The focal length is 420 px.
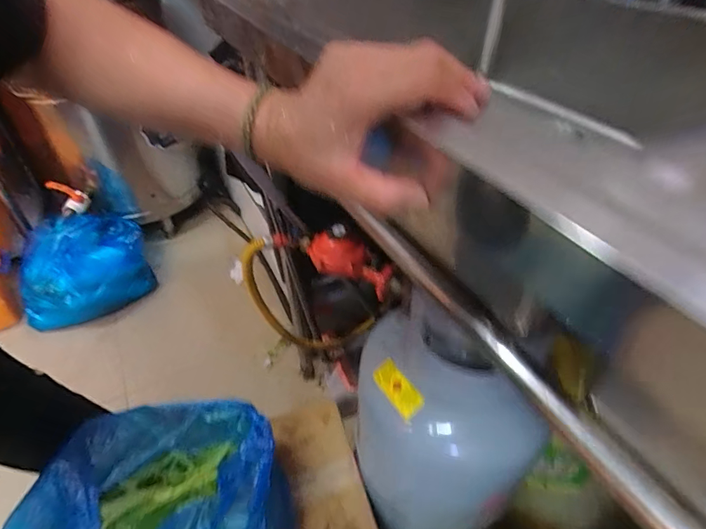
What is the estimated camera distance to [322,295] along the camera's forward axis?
1059mm

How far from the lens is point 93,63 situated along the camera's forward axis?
0.281m

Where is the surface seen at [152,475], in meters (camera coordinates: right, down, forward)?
(-0.280, 0.295, 0.585)

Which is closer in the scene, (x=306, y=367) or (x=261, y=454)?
(x=261, y=454)

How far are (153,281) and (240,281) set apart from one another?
0.288 metres

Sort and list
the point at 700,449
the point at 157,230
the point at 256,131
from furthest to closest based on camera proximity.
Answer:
the point at 157,230, the point at 700,449, the point at 256,131

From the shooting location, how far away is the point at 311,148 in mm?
253

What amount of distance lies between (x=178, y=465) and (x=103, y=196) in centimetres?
101.1

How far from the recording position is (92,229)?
3.978 ft

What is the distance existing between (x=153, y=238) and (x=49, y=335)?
1.349ft

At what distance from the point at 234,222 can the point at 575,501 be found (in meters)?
1.226

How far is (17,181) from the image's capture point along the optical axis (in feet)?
4.773

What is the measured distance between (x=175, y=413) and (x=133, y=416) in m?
0.059

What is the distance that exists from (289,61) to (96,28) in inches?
5.05

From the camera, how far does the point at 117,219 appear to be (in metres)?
1.309

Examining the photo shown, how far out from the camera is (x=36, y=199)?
4.849 ft

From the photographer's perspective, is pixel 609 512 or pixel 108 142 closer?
pixel 609 512

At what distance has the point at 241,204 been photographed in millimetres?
1471

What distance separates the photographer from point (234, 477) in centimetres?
54.0

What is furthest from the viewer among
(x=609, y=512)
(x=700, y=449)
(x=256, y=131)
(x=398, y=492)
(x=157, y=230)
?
(x=157, y=230)

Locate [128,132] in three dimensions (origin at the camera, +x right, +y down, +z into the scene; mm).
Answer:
(-664, -392, 1238)

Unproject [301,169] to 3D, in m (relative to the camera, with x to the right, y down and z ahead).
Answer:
(-0.033, -0.062, 0.270)

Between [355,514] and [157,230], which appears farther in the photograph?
[157,230]
